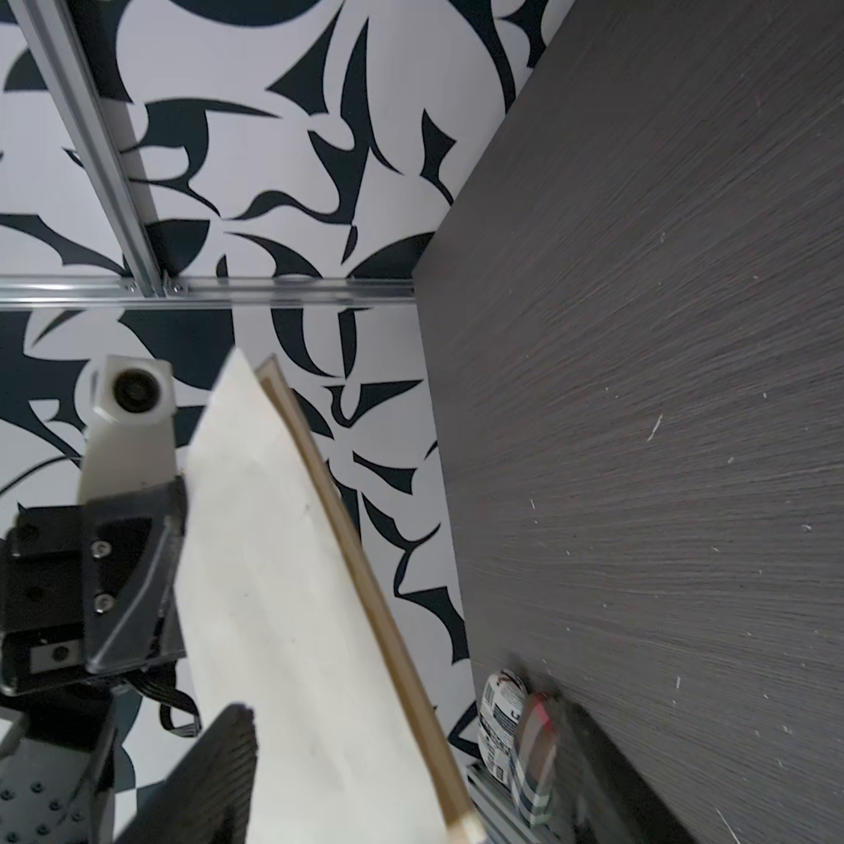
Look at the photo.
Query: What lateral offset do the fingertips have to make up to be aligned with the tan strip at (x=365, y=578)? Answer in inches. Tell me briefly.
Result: Around 0.5 in left.
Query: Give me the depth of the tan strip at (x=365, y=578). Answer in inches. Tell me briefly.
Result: Around 4.8 in.
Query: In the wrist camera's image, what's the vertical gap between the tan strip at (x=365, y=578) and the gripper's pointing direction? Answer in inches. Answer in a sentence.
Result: You need 0.2 in up.
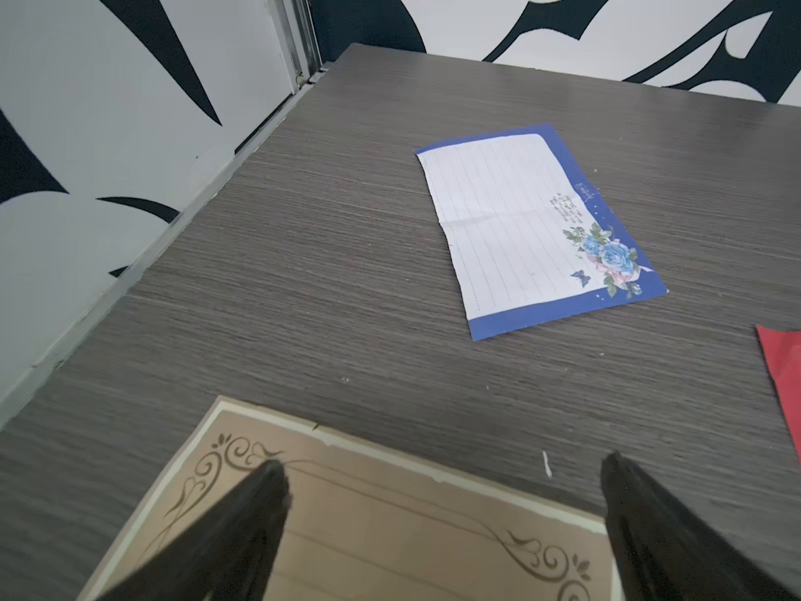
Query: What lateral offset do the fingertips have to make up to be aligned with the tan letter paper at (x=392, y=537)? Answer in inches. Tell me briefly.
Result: Around 0.7 in left.
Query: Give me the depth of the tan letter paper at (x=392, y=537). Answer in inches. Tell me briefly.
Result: Around 4.8 in.
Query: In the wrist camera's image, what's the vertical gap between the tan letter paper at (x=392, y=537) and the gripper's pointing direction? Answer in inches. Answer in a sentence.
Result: You need 1.7 in down.
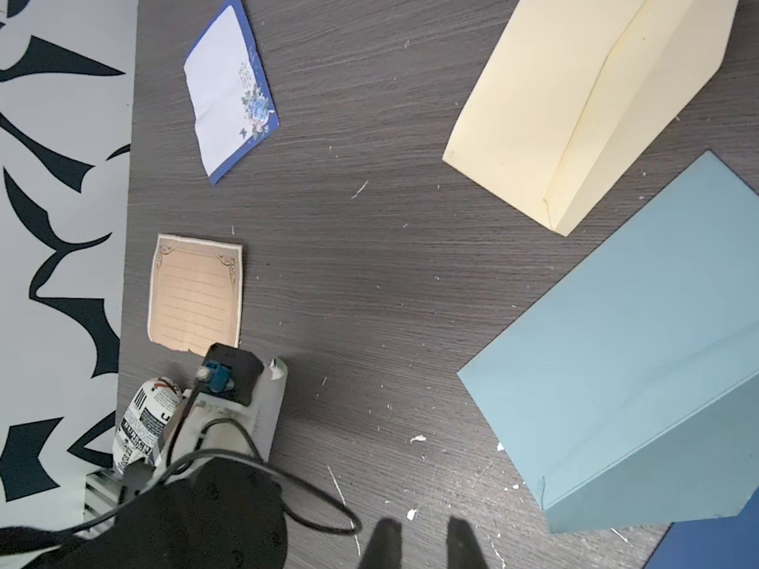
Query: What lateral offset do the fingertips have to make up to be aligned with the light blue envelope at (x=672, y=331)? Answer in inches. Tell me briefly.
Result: Around 5.8 in right.
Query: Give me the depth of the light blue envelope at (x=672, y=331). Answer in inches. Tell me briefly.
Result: Around 10.5 in.
